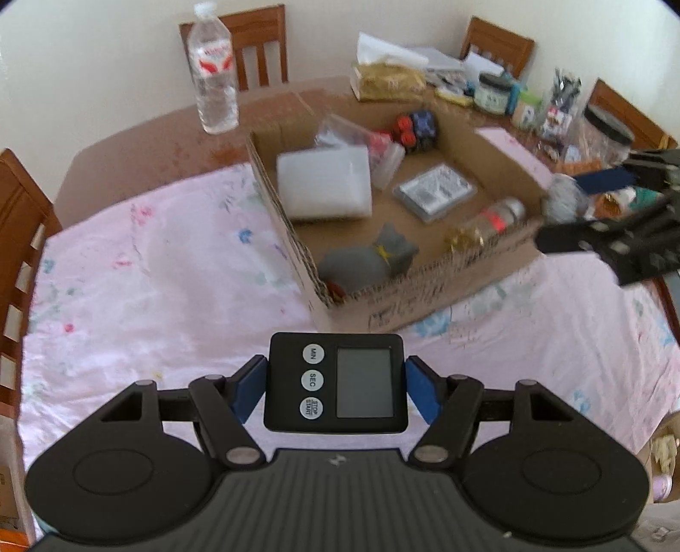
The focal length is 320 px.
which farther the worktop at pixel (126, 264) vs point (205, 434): the worktop at pixel (126, 264)
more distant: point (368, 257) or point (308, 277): point (368, 257)
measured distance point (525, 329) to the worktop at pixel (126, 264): 41cm
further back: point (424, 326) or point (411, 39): point (411, 39)
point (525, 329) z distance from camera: 26cm
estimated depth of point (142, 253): 30cm
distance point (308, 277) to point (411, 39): 152cm
